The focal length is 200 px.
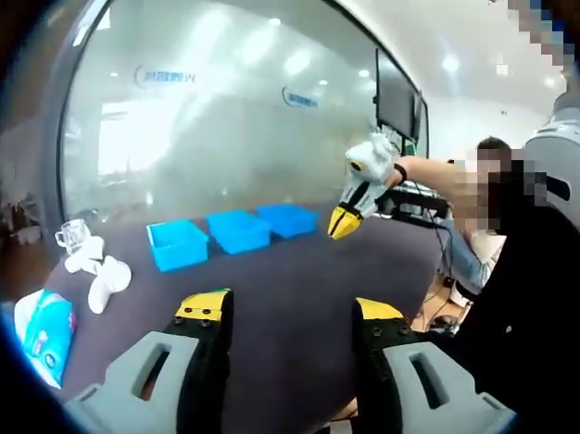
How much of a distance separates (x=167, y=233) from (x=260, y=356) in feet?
1.28

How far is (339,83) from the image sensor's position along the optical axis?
0.99 m

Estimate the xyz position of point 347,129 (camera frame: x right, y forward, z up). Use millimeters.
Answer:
(371, 1138, 566)

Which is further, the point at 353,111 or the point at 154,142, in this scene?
the point at 353,111

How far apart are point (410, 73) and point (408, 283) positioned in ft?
9.50

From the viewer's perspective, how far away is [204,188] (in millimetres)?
675

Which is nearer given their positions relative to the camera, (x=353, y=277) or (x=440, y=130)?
(x=353, y=277)

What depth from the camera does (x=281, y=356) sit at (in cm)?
17.7

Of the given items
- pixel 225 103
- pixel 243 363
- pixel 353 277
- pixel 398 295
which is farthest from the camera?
pixel 225 103

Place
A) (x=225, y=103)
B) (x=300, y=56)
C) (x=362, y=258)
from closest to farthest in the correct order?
(x=362, y=258) → (x=225, y=103) → (x=300, y=56)

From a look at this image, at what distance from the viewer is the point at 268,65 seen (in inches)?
26.77

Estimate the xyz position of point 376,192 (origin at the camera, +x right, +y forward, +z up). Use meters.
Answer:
(0.151, 0.319, 0.043)

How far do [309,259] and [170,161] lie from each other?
0.55 metres

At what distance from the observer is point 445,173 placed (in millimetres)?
286

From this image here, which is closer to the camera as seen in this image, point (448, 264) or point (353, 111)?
point (448, 264)

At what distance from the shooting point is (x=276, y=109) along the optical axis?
0.78 meters

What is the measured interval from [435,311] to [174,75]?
202.5 centimetres

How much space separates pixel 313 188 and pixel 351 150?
740mm

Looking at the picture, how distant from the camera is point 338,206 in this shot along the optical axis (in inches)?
14.45

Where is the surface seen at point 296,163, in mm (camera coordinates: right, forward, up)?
(29, 933, 261)

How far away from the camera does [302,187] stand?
3.288 feet

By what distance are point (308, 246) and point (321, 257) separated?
0.06m

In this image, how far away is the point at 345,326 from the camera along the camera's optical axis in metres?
0.22
